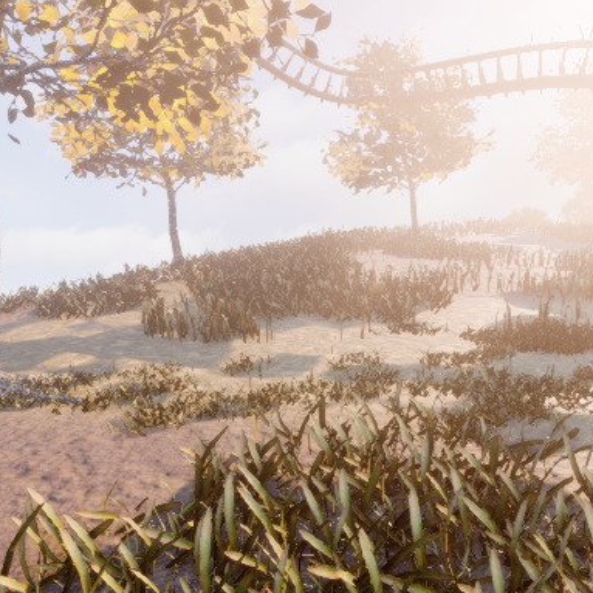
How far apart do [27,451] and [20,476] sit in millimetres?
1054

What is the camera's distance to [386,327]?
52.7 feet

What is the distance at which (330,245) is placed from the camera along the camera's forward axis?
32.5m

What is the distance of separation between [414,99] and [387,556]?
27814 millimetres

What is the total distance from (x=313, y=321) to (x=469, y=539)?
13.5 meters

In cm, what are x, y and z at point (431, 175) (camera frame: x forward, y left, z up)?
(3389, -902, 773)

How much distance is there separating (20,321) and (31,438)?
580 inches

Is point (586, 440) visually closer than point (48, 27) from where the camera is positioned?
Yes

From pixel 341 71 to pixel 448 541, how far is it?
28.9 metres

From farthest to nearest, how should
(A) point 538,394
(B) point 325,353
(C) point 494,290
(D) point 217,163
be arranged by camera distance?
(D) point 217,163, (C) point 494,290, (B) point 325,353, (A) point 538,394

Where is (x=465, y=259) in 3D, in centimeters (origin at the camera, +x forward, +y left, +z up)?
(2878, -981, 195)

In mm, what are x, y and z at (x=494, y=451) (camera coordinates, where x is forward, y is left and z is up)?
(5227, -2205, -1736)

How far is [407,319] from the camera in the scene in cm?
1583

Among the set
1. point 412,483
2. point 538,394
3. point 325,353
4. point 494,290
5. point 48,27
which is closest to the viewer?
point 412,483

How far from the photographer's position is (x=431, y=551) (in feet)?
14.3

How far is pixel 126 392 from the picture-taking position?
10086 mm

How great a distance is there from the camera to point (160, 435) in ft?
26.2

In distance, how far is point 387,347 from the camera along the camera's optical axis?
13.6m

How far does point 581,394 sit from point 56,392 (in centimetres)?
1032

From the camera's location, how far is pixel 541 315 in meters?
13.5

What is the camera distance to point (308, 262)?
25.9m

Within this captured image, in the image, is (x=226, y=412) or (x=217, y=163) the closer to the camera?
(x=226, y=412)

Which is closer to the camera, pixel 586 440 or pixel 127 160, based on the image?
pixel 586 440
